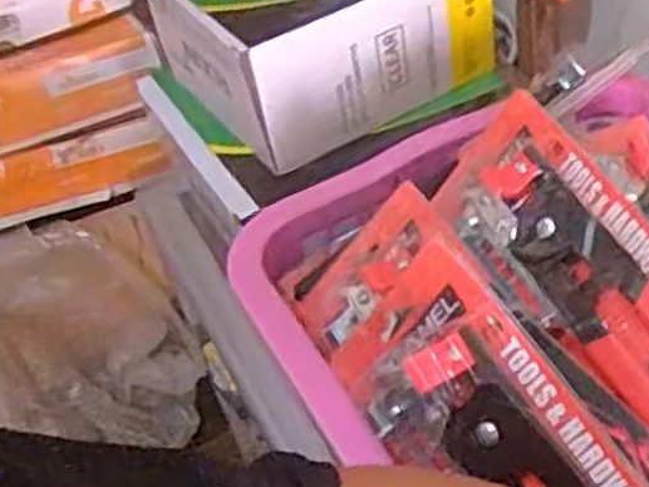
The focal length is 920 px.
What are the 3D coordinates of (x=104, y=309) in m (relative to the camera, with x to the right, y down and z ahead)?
(-0.196, 0.060, 0.884)

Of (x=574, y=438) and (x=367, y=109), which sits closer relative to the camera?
(x=574, y=438)

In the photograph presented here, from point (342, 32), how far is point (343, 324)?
0.679 ft

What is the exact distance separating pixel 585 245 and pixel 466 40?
266mm

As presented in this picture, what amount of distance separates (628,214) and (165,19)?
37.6 cm

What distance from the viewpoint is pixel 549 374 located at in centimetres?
38.9

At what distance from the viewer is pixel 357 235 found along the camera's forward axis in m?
0.535

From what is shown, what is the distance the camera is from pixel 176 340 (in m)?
0.933

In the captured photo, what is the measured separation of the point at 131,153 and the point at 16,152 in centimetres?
9.3

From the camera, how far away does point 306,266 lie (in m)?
0.565

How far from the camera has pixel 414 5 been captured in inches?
24.11

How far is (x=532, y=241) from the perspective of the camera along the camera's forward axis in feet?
1.494

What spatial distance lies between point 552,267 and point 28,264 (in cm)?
56.2

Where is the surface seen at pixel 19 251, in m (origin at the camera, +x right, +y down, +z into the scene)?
(-0.266, 0.007, 0.872)

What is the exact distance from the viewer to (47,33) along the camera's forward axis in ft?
2.856

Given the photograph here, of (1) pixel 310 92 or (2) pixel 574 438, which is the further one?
(1) pixel 310 92

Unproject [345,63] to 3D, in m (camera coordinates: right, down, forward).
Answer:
(0.015, -0.119, 0.613)

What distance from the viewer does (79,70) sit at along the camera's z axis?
83.8cm

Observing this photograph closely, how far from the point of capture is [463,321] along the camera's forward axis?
40.1cm

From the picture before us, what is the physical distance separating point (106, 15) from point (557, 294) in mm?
591

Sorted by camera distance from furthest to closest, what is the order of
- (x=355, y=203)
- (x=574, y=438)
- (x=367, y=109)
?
(x=367, y=109)
(x=355, y=203)
(x=574, y=438)

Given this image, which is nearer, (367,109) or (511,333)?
(511,333)

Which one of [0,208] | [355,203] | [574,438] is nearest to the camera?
[574,438]
